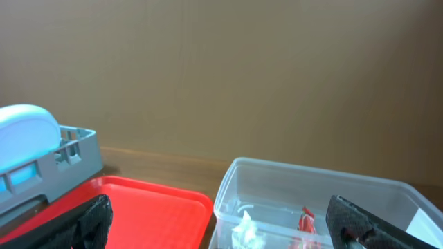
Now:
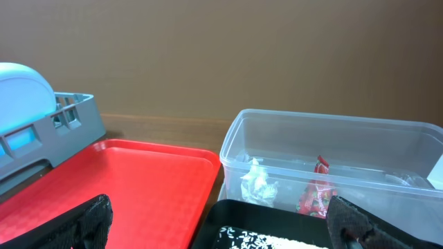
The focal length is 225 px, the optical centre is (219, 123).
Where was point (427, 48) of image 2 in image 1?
[402, 110]
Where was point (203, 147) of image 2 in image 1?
[197, 189]
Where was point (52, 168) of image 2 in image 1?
[48, 204]
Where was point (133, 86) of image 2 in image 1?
[134, 122]
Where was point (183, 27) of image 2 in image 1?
[186, 74]
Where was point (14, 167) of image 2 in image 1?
[12, 202]
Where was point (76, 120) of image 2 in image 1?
[77, 155]
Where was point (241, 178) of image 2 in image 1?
[233, 229]
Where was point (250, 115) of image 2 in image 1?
[243, 163]
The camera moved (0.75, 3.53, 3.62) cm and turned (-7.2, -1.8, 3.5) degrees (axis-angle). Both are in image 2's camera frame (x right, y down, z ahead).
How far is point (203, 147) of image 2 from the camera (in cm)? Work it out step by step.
In image 1: (197, 189)
Lens distortion: small
Corrected for the turn = (197, 189) rotated by (7.2, 1.8, -3.5) degrees = (208, 160)
Disparity in y = 160 − 147 = 13 px
Pixels from centre = 160 − 123 = 37 px
Depth = (focal length × move down − pixels from centre × move ahead) ÷ disparity = (225 × 3.53 − 37 × 3.62) ÷ 13 = (794.25 − 133.94) ÷ 13 = 660.31 ÷ 13 = 50.8 cm
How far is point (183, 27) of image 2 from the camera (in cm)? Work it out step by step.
In image 1: (186, 74)
Lens distortion: small
Corrected for the turn = (186, 74) rotated by (7.2, 1.8, -3.5) degrees = (188, 46)
Disparity in y = 46 − 27 = 19 px
Pixels from centre = 46 − 123 = -77 px
Depth = (focal length × move down − pixels from centre × move ahead) ÷ disparity = (225 × 3.53 − (-77) × 3.62) ÷ 19 = (794.25 − (-278.74)) ÷ 19 = 1072.99 ÷ 19 = 56.5 cm
